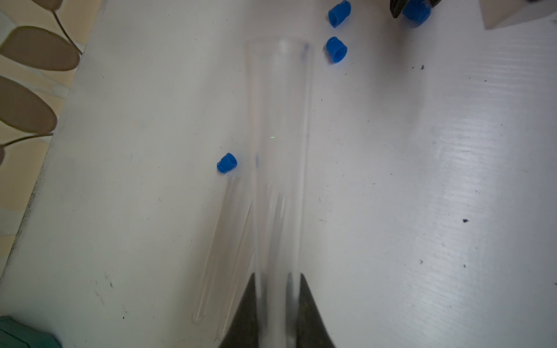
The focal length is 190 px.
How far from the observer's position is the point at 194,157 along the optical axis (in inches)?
9.67

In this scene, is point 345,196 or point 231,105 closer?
point 345,196

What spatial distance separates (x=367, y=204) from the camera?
0.173 meters

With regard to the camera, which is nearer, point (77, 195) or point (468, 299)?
point (468, 299)

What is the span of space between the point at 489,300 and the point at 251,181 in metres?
0.210

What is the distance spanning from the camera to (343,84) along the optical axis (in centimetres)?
19.7

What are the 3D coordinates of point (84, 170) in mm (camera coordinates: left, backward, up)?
(318, -319, 6)

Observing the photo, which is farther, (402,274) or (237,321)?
(402,274)

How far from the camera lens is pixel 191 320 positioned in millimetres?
212

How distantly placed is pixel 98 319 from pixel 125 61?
366 mm

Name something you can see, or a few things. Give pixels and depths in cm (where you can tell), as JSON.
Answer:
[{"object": "clear test tube", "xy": [278, 144]}, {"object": "blue stopper", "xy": [226, 163], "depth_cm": 21.5}]

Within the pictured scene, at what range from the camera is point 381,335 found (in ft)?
0.509

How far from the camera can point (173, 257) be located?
0.232m

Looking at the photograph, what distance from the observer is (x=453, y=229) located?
151 mm

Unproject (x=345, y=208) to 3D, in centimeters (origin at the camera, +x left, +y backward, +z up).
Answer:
(-6.2, -17.8, -2.9)

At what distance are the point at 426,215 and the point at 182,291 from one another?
0.842 feet

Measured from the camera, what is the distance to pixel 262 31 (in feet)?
0.790

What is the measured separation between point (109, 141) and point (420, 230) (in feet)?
1.388
